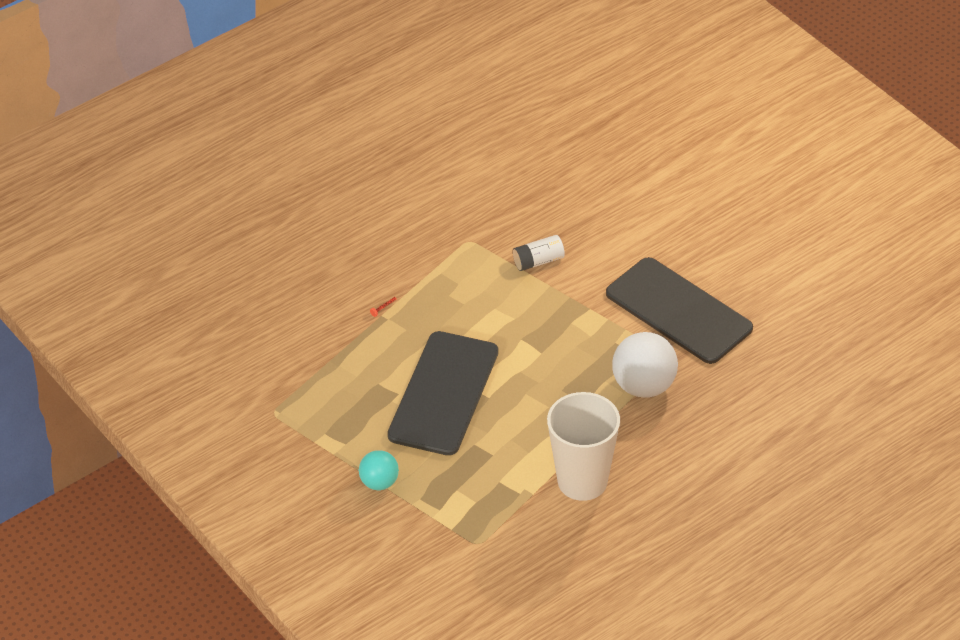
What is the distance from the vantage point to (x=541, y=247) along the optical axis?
290.0 centimetres

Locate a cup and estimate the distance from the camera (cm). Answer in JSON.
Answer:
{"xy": [583, 443], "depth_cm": 271.0}

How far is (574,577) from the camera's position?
103.66 inches

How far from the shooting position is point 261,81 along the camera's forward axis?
312.4cm

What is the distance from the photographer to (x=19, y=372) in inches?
130.42

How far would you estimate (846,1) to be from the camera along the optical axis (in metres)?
4.121

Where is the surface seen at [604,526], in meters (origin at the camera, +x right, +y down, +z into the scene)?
(0.122, 0.203, 2.675)

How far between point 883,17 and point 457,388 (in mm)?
1542

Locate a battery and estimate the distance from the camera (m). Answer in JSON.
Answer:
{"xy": [538, 252], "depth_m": 2.898}

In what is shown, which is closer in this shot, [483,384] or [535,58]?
[483,384]

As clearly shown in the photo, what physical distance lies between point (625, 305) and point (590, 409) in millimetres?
218

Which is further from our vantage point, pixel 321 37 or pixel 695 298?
pixel 321 37

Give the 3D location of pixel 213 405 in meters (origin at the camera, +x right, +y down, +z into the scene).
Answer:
(-0.273, 0.088, 2.791)

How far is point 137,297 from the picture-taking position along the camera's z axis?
289.6cm

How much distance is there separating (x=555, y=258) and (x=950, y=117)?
121.8 centimetres

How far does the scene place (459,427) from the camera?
2.753m

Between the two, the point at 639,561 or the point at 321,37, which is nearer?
the point at 639,561

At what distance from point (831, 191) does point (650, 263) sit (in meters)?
0.233

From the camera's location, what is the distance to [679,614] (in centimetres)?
260.1
